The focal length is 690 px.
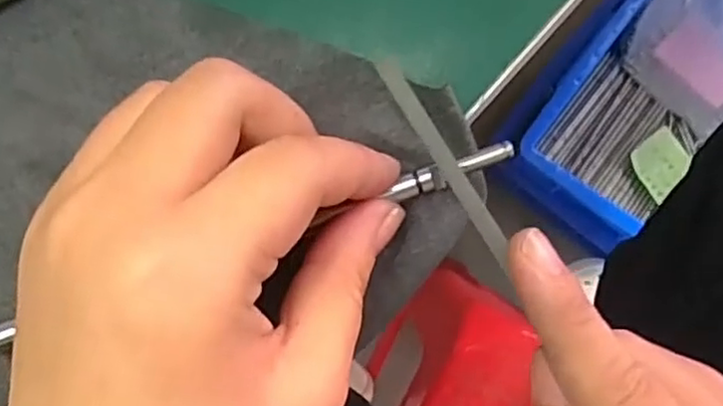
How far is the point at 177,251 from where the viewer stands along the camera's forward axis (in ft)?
0.410

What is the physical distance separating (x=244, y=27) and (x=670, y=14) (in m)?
0.621

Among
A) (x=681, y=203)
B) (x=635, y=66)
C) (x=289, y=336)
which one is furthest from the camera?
(x=635, y=66)

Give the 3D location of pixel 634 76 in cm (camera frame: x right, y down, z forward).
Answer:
(30.7, -14.3, 77.1)

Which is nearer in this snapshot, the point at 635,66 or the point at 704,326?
the point at 704,326

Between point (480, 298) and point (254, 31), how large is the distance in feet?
1.750

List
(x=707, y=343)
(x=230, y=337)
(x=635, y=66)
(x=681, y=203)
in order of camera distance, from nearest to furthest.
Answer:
(x=230, y=337) → (x=707, y=343) → (x=681, y=203) → (x=635, y=66)

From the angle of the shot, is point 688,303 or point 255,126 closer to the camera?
point 255,126

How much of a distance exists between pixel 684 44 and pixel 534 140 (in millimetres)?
181

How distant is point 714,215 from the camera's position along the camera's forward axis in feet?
1.393

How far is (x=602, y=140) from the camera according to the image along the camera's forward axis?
0.778 meters

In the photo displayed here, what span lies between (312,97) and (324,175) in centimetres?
5.3

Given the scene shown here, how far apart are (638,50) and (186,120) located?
0.714 m

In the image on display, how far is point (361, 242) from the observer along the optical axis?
0.560ft

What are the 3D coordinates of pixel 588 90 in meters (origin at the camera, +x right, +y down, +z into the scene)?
(0.255, -0.127, 0.772)

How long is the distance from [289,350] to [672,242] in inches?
15.44

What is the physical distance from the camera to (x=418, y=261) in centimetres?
19.6

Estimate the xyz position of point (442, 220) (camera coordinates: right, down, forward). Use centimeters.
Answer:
(2.3, 0.5, 19.5)

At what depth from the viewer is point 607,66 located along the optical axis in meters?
0.772

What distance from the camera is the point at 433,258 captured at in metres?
0.196

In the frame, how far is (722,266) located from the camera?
0.406 meters

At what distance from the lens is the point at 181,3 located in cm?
20.0
